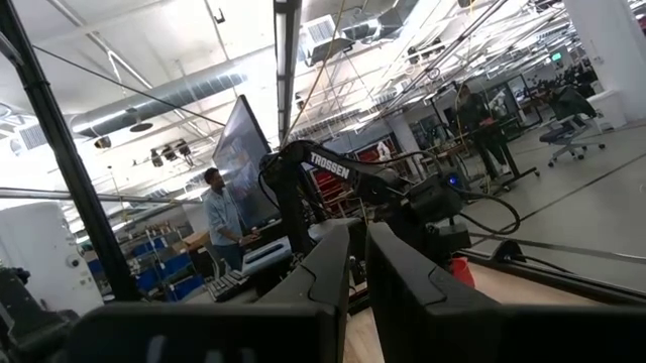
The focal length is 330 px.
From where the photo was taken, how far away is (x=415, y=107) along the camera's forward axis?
5397 mm

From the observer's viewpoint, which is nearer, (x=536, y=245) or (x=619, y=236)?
(x=619, y=236)

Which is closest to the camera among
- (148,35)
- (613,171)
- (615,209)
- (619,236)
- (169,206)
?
(619,236)

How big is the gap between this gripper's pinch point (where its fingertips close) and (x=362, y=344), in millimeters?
588

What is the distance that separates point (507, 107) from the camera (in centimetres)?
497.6

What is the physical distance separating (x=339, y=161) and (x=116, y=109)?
3744mm

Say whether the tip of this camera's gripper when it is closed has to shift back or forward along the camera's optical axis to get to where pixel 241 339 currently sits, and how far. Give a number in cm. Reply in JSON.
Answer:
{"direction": "back", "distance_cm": 7.5}

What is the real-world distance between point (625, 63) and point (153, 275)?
6566 millimetres

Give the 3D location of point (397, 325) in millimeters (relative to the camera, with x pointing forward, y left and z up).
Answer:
(76, -16, -33)

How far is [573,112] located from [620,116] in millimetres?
579

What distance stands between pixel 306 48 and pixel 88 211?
339.8 centimetres

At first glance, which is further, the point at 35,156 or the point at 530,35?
the point at 530,35

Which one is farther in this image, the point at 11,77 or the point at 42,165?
the point at 42,165

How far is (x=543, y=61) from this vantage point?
16.438 feet

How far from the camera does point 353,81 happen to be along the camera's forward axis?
208.19 inches

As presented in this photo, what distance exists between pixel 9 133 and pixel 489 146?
572.5cm

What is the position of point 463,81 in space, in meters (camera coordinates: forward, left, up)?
(5.195, -2.180, 1.664)

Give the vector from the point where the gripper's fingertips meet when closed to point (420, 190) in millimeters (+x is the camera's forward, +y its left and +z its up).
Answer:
(453, -149, 10)

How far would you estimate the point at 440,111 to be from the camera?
17.424 ft

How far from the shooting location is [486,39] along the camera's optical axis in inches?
197.78

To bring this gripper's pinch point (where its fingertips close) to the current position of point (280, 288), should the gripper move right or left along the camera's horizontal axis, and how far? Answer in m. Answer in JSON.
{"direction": "left", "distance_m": 0.020}

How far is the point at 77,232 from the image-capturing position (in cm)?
361.5

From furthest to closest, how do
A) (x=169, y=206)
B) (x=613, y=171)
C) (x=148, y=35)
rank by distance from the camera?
(x=169, y=206), (x=613, y=171), (x=148, y=35)

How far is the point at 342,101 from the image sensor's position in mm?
5311

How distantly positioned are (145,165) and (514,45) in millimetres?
5920

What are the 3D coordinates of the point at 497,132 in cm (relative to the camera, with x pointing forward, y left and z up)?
(470.1, -245.6, 76.0)

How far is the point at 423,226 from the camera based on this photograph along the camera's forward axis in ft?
1.87
